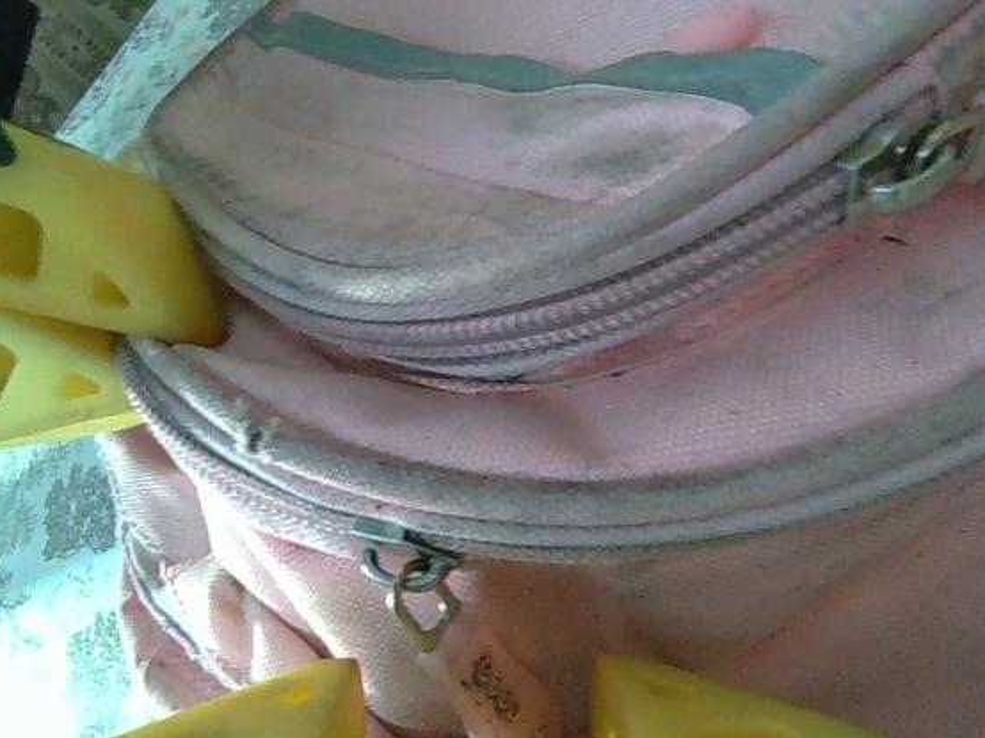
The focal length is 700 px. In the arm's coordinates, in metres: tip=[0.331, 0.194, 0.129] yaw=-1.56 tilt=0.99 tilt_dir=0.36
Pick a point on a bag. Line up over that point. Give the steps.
Bag: at (628, 351)
Going straight down, the gripper lands at: (477, 690)
Offset right in the picture ≈ 0.029 m
Offset up in the picture ≈ 0.036 m
Picture right, in the arm's axes = (cos(yaw), sin(yaw)) = (cos(-1.56), sin(-1.56)) = (0.011, -1.000)
Picture up, in the arm's axes = (-sin(yaw), cos(yaw)) = (1.000, 0.011)
Move = offset right × picture right + offset up × picture up = 0.029 × (0.011, -1.000) + 0.036 × (1.000, 0.011) = (0.036, -0.029) m
New position = tip + move = (0.331, 0.194) + (0.036, -0.029) = (0.367, 0.165) m
Length of the move = √(0.036² + (-0.029)²) = 0.046 m
Lined up before moving (within 0.02 m)? 0.046 ≥ 0.02, so no
